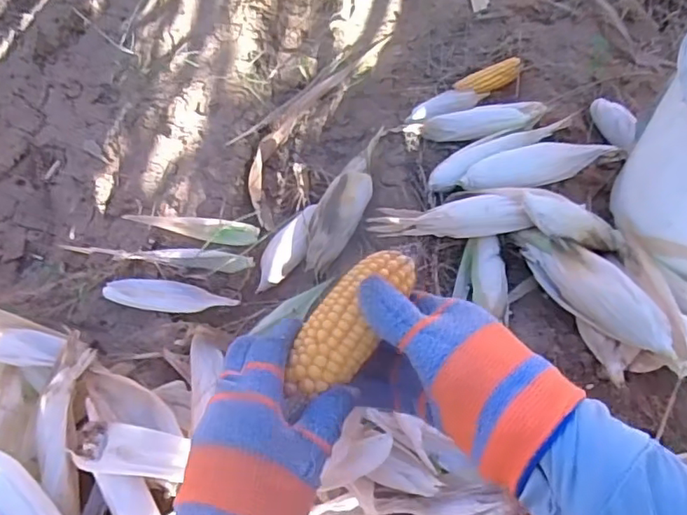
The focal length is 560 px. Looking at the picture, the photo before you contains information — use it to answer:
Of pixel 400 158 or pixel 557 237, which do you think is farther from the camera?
pixel 400 158

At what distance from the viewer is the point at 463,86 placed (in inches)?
40.27

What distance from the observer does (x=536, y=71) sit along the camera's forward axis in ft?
3.41

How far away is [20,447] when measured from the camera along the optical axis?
68.5 centimetres

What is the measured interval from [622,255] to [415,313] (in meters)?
0.61

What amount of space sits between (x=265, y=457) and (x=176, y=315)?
0.62 metres

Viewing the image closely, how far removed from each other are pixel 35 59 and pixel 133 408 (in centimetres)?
85.2

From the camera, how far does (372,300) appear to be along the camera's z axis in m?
0.31

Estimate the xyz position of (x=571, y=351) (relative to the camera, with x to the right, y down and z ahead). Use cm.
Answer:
(30.9, 12.7, 76.1)

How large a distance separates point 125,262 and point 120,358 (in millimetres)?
179

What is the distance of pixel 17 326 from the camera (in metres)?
0.81

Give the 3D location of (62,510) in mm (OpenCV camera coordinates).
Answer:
(-314, 283, 628)

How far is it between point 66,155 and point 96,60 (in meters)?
0.27

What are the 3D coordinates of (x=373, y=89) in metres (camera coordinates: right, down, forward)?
(0.059, -0.330, 1.103)

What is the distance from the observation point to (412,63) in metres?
1.11

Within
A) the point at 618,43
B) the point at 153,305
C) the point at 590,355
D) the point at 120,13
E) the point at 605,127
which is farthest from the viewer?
the point at 120,13

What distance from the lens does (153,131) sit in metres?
1.07

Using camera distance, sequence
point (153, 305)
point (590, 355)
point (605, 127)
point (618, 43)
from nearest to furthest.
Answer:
point (590, 355) → point (153, 305) → point (605, 127) → point (618, 43)

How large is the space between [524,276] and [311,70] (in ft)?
2.02

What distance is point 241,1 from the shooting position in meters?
1.23

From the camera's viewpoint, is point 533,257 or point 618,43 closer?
point 533,257

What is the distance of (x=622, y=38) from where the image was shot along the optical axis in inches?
43.18

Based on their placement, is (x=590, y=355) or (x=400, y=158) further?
(x=400, y=158)
